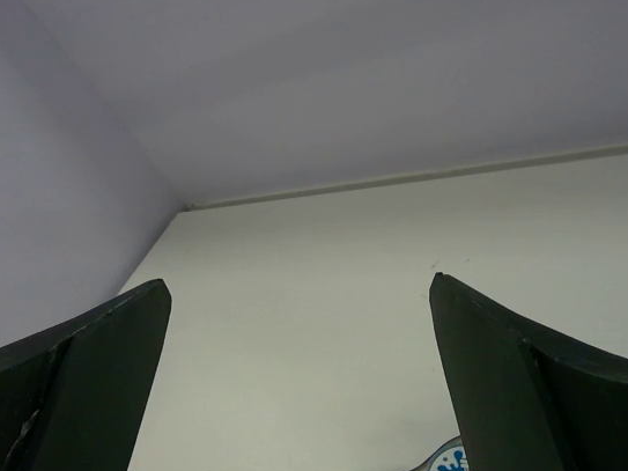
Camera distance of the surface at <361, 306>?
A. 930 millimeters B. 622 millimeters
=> B. 622 millimeters
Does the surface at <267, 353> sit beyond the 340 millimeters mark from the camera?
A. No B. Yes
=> B. Yes
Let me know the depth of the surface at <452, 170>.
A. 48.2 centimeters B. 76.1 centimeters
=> B. 76.1 centimeters
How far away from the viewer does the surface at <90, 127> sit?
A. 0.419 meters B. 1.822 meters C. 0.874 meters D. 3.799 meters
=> C. 0.874 meters
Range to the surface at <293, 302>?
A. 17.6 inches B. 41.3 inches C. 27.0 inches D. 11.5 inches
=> C. 27.0 inches
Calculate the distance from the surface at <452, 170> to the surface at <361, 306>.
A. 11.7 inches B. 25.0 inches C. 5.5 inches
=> A. 11.7 inches
